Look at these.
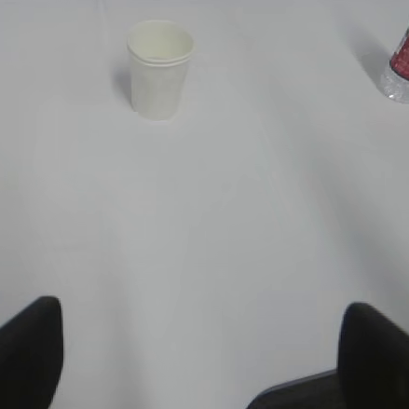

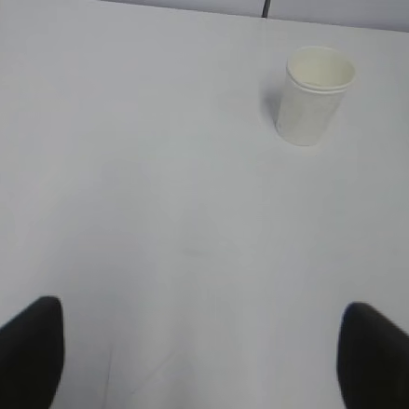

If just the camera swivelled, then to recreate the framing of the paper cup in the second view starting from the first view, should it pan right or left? Left
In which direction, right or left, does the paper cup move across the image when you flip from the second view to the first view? Left
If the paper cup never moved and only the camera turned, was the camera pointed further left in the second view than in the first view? Yes
